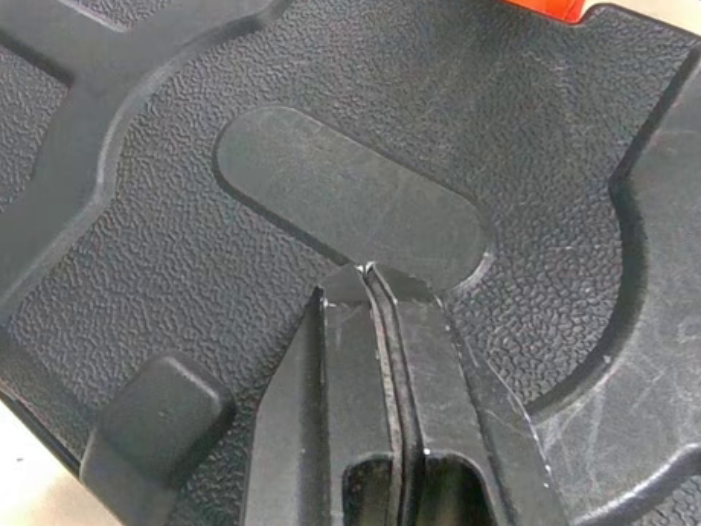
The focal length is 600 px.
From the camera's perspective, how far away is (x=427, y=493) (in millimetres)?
62

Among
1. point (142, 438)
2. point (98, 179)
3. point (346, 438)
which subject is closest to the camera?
point (346, 438)

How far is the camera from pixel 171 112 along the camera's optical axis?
12.6cm

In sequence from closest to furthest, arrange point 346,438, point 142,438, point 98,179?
point 346,438, point 142,438, point 98,179

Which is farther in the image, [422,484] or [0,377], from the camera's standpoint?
[0,377]

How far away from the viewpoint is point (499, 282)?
0.10 meters

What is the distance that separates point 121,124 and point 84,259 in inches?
1.24

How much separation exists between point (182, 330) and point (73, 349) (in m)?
0.02

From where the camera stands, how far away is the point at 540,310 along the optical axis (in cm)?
10.0

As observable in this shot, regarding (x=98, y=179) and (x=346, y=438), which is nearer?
(x=346, y=438)

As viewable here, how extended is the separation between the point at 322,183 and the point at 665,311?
61 millimetres

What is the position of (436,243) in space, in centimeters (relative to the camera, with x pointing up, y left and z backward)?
(0.3, -1.5, -10.7)

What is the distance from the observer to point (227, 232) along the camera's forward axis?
11.1 centimetres

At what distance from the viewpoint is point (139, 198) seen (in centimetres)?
11.8

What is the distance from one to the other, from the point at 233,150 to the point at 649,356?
0.08m

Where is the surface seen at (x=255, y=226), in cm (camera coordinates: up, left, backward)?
(0.7, 1.8, -11.1)

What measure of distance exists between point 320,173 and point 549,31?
0.06 meters

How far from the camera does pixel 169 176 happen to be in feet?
0.39

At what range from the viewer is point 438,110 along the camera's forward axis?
0.12m

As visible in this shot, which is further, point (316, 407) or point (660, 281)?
point (660, 281)

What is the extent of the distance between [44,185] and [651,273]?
115 millimetres

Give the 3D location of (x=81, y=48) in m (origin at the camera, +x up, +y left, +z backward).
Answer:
(0.050, 0.063, -0.136)

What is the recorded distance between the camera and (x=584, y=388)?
93 millimetres
